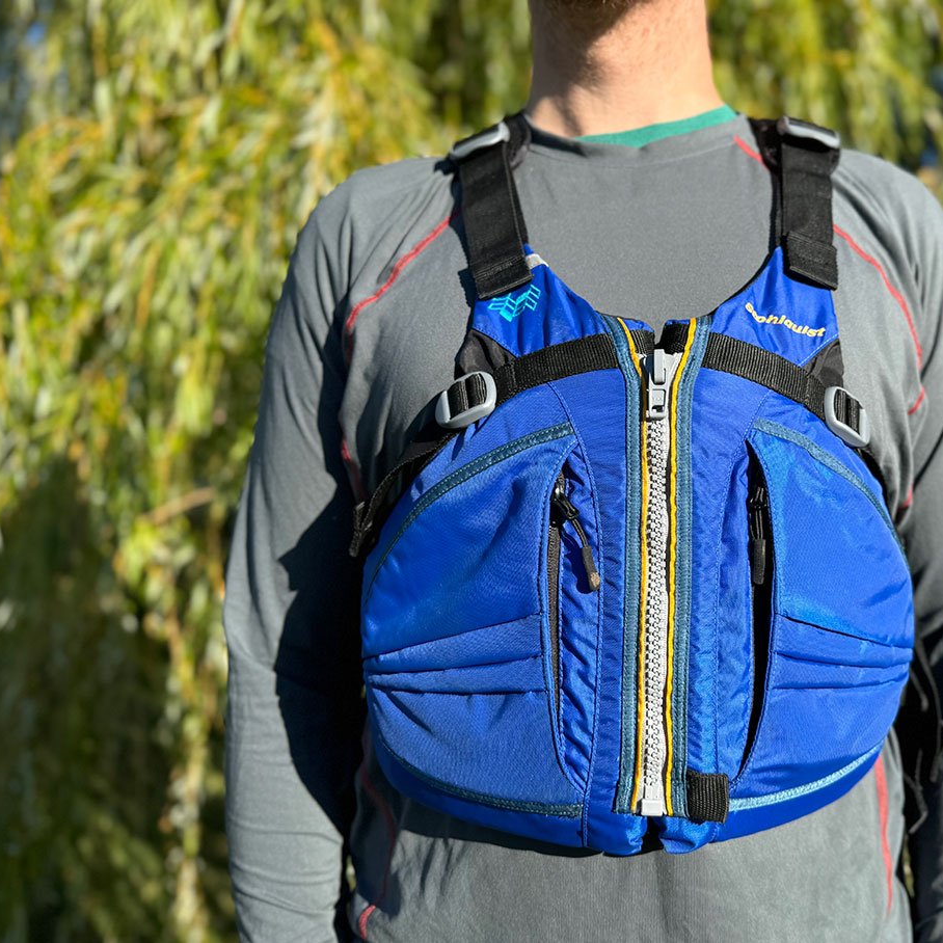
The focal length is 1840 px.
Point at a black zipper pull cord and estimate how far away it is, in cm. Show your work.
Pixel: (578, 530)
Edges: (557, 479), (598, 587)
Apparent span = sqrt((598 - 557)**2 + (587 - 479)**2) = 116 px
True span ~ 7.5 cm
Distance = focal length * true span / apparent span = 1840 * 7.5 / 116 = 119.0 cm
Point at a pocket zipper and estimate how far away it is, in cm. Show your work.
Pixel: (759, 595)
Edges: (742, 774), (752, 449)
Apparent span = sqrt((752 - 742)**2 + (774 - 449)**2) = 325 px
True span ~ 21.3 cm
Distance = focal length * true span / apparent span = 1840 * 21.3 / 325 = 120.6 cm
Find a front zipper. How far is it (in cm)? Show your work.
Pixel: (657, 578)
Edges: (650, 812), (657, 348)
Apparent span = sqrt((657 - 650)**2 + (812 - 348)**2) = 464 px
True span ~ 29.8 cm
Distance = focal length * true span / apparent span = 1840 * 29.8 / 464 = 118.2 cm
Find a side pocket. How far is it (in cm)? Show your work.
Pixel: (472, 635)
Edges: (460, 798), (483, 454)
Apparent span = sqrt((483 - 460)**2 + (798 - 454)**2) = 345 px
True span ~ 22.6 cm
Distance = focal length * true span / apparent span = 1840 * 22.6 / 345 = 120.5 cm
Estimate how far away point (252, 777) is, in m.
1.335
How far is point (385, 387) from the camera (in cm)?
128.0
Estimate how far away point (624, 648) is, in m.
1.180
